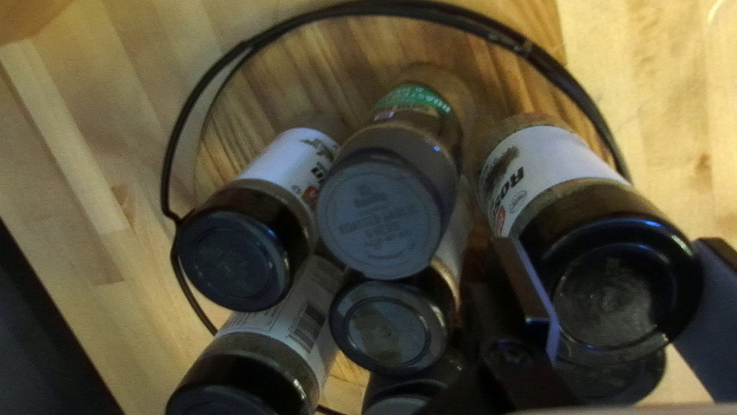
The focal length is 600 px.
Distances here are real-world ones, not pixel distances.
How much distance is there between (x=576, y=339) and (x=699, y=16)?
0.655 feet

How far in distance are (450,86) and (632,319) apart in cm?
15.3

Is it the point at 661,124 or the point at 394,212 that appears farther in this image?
the point at 661,124

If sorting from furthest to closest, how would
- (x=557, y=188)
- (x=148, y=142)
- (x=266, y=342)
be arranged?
(x=148, y=142) > (x=266, y=342) > (x=557, y=188)

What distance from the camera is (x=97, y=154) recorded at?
1.217ft

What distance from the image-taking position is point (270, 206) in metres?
0.215

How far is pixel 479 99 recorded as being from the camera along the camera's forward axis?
276 millimetres

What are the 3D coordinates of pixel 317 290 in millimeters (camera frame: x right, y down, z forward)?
(-24, 40, 282)

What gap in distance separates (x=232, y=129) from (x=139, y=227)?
0.124 metres

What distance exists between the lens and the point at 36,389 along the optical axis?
57.2cm

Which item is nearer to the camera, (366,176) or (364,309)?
(366,176)

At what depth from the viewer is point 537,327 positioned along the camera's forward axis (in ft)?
0.378

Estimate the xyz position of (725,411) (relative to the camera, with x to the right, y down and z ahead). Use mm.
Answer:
(48, 28, 80)

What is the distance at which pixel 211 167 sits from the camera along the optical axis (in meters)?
0.325

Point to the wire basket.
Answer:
[366, 6]

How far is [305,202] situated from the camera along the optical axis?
230 millimetres

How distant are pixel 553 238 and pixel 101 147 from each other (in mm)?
303

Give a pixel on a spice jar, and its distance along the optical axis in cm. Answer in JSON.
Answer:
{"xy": [622, 272], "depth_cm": 13.4}

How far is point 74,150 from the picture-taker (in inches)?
14.72
